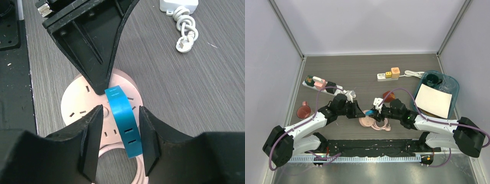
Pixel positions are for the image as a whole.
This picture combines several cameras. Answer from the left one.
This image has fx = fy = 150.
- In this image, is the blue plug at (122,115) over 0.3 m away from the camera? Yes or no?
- No.
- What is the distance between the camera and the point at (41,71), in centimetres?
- 27.7 cm.
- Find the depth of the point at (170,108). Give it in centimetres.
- The point at (170,108) sits about 26.7 cm away.
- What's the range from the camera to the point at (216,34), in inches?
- Somewhere near 13.1 in.
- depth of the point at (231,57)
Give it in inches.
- About 12.4 in.
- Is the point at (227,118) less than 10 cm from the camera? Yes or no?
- No.
